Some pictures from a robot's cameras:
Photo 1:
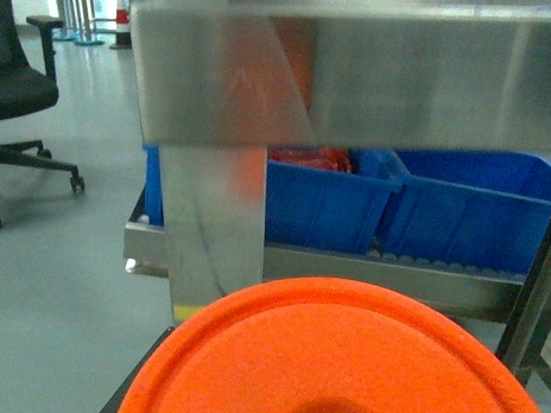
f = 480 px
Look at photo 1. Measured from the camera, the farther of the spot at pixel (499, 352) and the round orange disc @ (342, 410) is the spot at pixel (499, 352).
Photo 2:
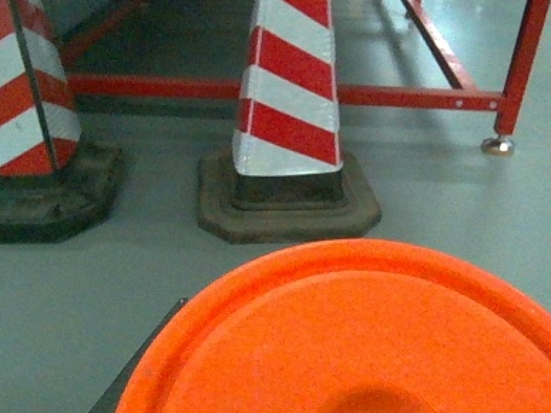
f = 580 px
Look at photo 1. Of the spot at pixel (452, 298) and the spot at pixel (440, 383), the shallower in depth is the spot at pixel (440, 383).
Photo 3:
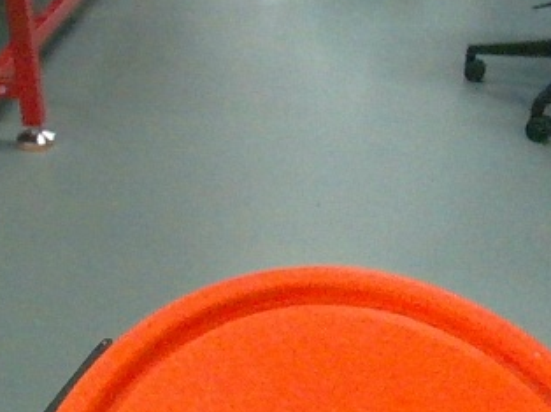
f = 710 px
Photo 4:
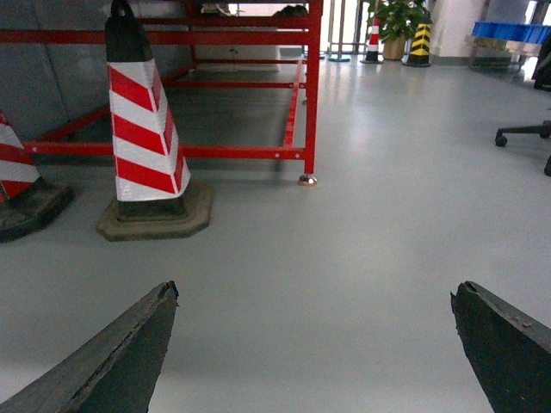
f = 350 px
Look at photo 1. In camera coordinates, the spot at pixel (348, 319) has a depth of 7.4 cm.
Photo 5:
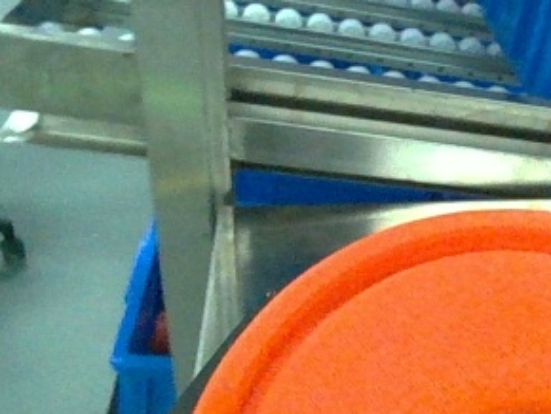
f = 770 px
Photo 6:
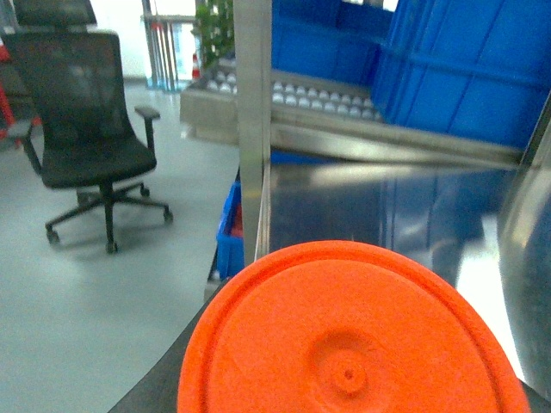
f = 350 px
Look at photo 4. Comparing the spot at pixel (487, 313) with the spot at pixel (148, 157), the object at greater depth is the spot at pixel (148, 157).
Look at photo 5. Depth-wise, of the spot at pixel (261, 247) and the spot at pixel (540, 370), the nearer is the spot at pixel (540, 370).
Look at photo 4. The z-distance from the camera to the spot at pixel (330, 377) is 70.7 cm.
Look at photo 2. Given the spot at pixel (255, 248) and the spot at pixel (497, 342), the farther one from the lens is the spot at pixel (255, 248).
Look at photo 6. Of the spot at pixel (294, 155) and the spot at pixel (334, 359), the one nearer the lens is the spot at pixel (334, 359).
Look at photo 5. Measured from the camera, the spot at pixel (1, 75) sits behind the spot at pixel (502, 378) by 56.6 cm.
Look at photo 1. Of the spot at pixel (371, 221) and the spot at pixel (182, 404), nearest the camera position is the spot at pixel (182, 404).
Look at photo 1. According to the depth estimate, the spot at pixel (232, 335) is 7.2 cm from the camera.
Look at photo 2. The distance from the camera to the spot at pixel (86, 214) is 107.8 cm.
